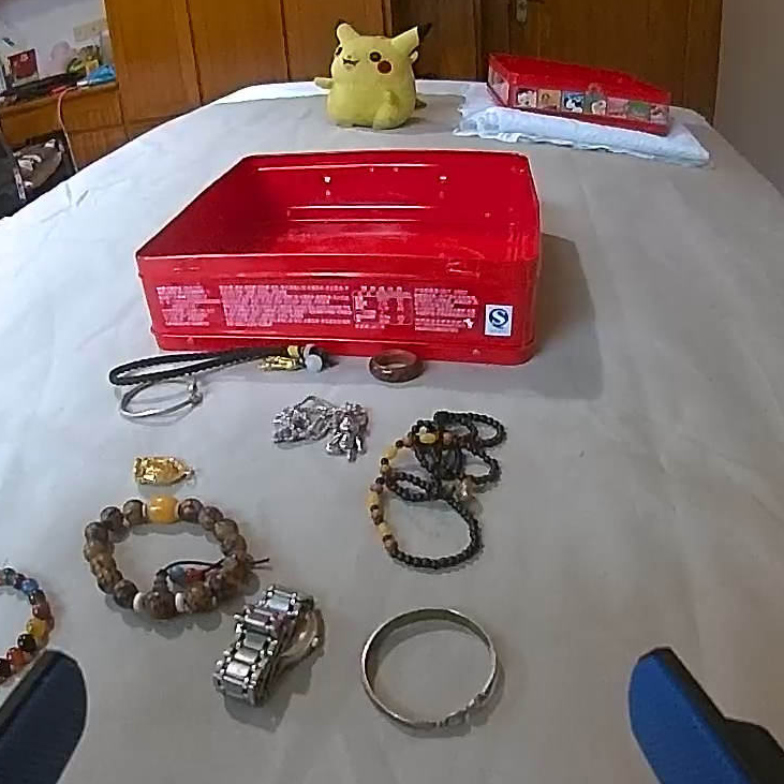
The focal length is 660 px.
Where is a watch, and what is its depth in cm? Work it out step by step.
Location: (271, 642)
Edge pixels: (237, 614), (289, 670)
Apparent size = sqrt((289 - 237)^2 + (670 - 614)^2) = 76 px
True size ≈ 2.8 cm
Distance from the camera = focal length * true size / apparent size = 660 * 2.8 / 76 = 24.3 cm
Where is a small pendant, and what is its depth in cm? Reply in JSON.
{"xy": [164, 471], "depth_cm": 31.7}
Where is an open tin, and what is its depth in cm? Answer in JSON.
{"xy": [346, 310], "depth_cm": 37.3}
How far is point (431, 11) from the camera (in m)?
2.019
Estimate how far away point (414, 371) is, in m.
0.367
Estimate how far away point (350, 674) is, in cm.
23.4
